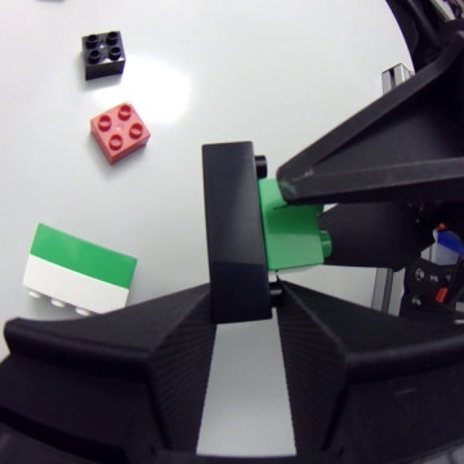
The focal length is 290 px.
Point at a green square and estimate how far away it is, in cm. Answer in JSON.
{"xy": [289, 221], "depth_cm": 11.0}
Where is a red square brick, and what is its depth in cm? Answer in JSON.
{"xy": [120, 130], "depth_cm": 17.6}
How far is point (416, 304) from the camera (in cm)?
25.5
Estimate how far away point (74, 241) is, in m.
0.144
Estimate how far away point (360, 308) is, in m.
0.073
